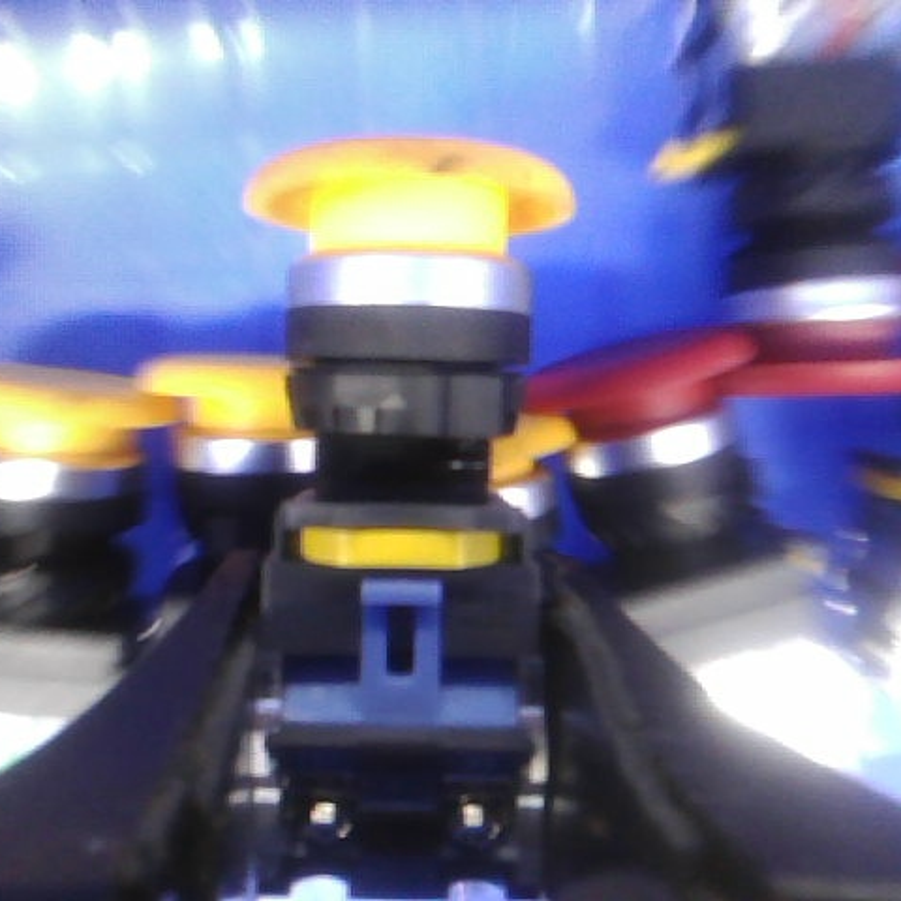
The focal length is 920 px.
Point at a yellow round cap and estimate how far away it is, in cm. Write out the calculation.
Location: (457, 196)
Edge pixels: (246, 193), (573, 197)
Apparent size = sqrt((573 - 246)^2 + (197 - 193)^2) = 327 px
Physical size: about 3.7 cm
Distance from the camera = focal length * physical size / apparent size = 920 * 3.7 / 327 = 10.4 cm
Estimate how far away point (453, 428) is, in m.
0.099
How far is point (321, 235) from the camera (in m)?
0.104
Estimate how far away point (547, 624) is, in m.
0.105
